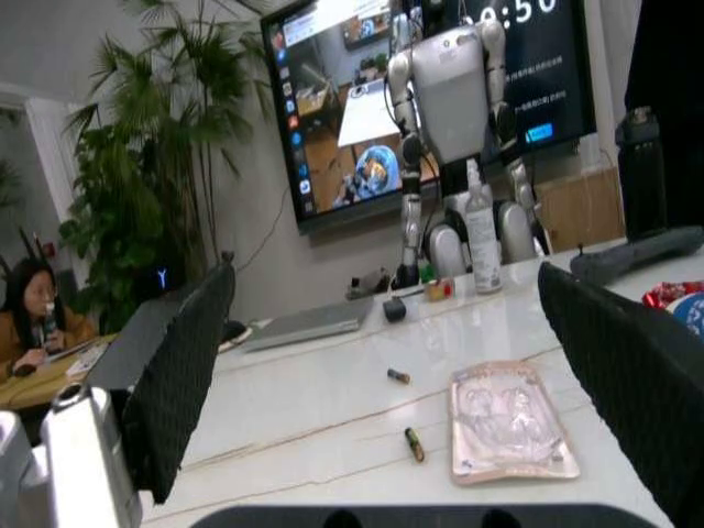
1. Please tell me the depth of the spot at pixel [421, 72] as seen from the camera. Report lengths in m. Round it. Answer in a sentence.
Along the camera's viewing axis, the spot at pixel [421, 72] is 1.0 meters out.
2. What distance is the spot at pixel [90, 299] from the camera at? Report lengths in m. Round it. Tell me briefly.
The depth of the spot at pixel [90, 299] is 2.6 meters.
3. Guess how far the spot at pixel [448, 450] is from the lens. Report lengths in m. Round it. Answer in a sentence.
The scene depth at the spot at pixel [448, 450] is 0.4 meters.
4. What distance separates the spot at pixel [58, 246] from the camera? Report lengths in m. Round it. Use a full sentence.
The distance between the camera and the spot at pixel [58, 246] comes out to 3.1 meters.
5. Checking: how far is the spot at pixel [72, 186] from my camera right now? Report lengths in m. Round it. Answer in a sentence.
Looking through the camera, the spot at pixel [72, 186] is about 2.7 meters away.
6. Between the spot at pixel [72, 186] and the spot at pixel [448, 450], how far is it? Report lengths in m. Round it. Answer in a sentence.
A string stretched from the spot at pixel [448, 450] to the spot at pixel [72, 186] would measure 3.3 meters.
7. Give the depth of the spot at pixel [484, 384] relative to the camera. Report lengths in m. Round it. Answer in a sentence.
Judging by eye, the spot at pixel [484, 384] is 0.5 meters from the camera.
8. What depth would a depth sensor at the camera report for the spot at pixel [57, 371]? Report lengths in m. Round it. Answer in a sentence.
The camera is separated from the spot at pixel [57, 371] by 1.5 meters.
